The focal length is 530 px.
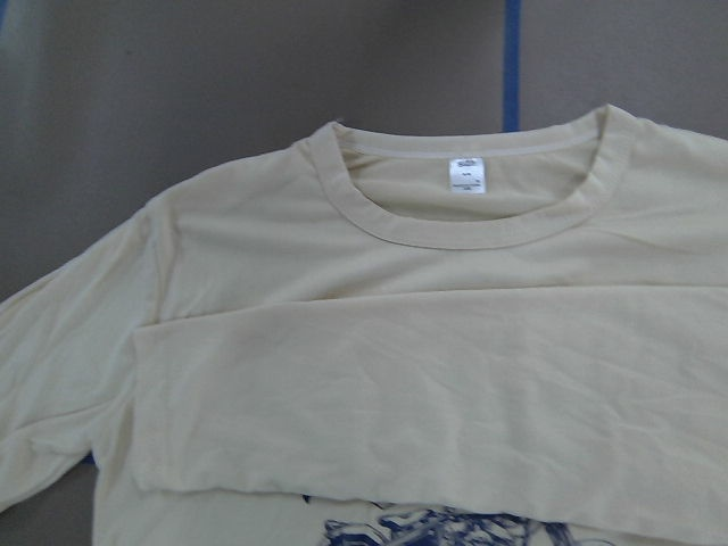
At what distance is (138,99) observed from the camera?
0.379 metres

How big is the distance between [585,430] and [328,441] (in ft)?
0.465

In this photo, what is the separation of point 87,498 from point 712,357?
0.369 m

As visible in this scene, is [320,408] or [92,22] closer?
[320,408]

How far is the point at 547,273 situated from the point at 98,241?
29.2 cm

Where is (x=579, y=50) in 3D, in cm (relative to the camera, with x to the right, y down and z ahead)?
(13.8, -14.2, 33.8)

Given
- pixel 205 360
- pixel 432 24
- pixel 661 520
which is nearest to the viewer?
pixel 661 520

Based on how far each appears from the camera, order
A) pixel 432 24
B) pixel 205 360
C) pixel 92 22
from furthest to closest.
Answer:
pixel 92 22 → pixel 432 24 → pixel 205 360

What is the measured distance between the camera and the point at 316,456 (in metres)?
0.300

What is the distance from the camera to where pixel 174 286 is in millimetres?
340

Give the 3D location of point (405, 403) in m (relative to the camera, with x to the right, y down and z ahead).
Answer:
(0.023, 0.076, 0.301)

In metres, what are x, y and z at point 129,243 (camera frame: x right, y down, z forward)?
(-0.158, -0.018, 0.351)

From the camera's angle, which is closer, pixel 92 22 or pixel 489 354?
pixel 489 354

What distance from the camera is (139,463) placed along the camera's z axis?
1.028ft

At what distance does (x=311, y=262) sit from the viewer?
0.330 metres

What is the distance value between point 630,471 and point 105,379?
0.311 metres

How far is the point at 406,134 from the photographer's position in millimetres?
342

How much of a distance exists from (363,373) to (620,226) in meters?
0.173

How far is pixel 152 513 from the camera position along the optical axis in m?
0.305

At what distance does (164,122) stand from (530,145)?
25.0 centimetres

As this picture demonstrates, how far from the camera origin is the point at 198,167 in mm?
359

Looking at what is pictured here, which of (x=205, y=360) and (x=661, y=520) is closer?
(x=661, y=520)

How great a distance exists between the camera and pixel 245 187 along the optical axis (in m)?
0.348
